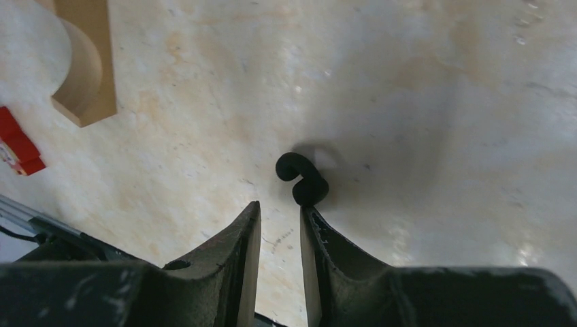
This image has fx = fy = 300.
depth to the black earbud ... 13.5 cm
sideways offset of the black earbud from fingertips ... 0.6 cm to the right
